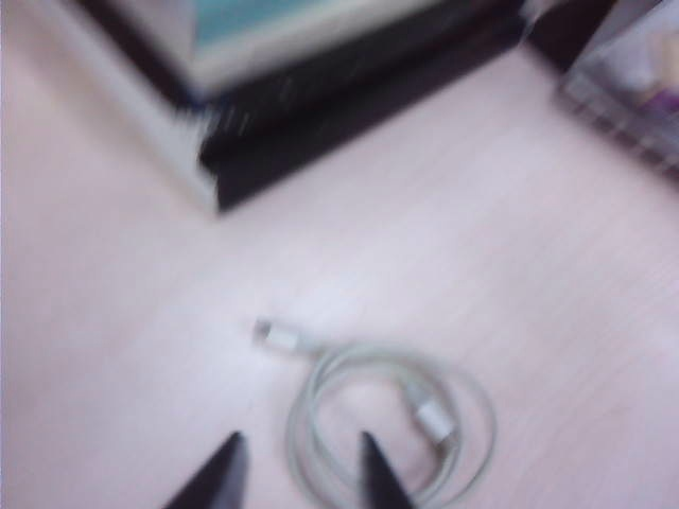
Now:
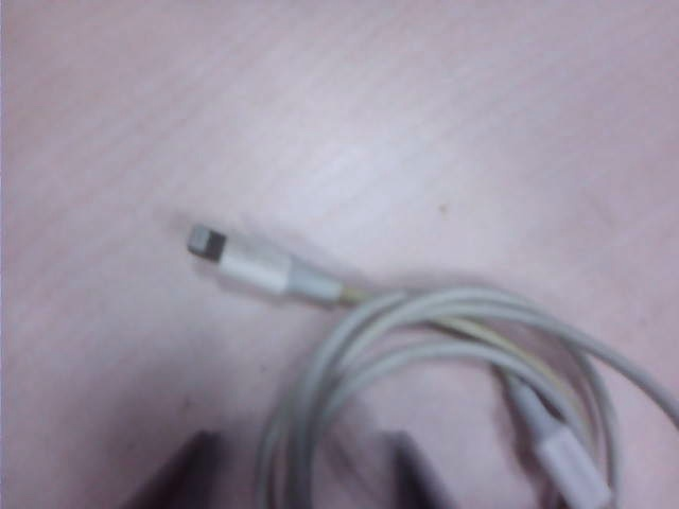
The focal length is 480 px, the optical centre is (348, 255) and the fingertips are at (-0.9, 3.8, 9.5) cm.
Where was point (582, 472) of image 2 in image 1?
[440, 414]
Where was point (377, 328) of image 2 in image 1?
[338, 358]
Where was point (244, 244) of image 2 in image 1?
[279, 326]
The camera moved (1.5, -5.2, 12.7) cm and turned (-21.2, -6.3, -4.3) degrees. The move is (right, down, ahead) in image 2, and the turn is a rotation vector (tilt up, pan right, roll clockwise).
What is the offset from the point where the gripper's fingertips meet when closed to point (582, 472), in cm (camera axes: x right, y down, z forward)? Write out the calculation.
Match in image 1: (440, 414)
Lens distortion: small
Without the rotation = (440, 414) rotated by (21.2, 6.3, 4.3) degrees = (485, 241)
Parallax in y = 241 - 472 = -231 px
Pixels from centre = 241 - 255 = -14 px
Depth = (focal length * move down - pixels from centre * move ahead) / parallax = (480 * (-5.2) - (-14) * 12.7) / (-231) = (-2496 - (-177.8)) / (-231) = -2318.2 / (-231) = 10.0 cm
Right of the camera = (x - centre x) * depth / focal length = (582 - 348) * 10.0 / 480 = 4.9 cm
Down from the camera = (y - centre y) * depth / focal length = (472 - 255) * 10.0 / 480 = 4.5 cm
From the fingertips = (right, down, depth) - fingertips = (4.9, 4.5, 10.0) - (-0.9, 3.8, 9.5) = (5.8, 0.7, 0.5) cm
Would the fingertips close on that exact spot? no
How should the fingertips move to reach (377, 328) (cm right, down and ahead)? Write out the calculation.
Match in image 1: (338, 358)
Lens distortion: small
Without the rotation = (338, 358) rotated by (21.2, 6.3, 4.3) degrees = (390, 179)
Parallax in y = 179 - 328 = -149 px
Pixels from centre = 179 - 255 = -76 px
Depth = (focal length * move down - pixels from centre * move ahead) / parallax = (480 * (-5.2) - (-76) * 12.7) / (-149) = (-2496 - (-965.2)) / (-149) = -1530.8 / (-149) = 10.3 cm
Right of the camera = (x - centre x) * depth / focal length = (377 - 348) * 10.3 / 480 = 0.6 cm
Down from the camera = (y - centre y) * depth / focal length = (328 - 255) * 10.3 / 480 = 1.6 cm
From the fingertips = (right, down, depth) - fingertips = (0.6, 1.6, 10.3) - (-0.9, 3.8, 9.5) = (1.5, -2.2, 0.8) cm
Would the fingertips close on that exact spot? no
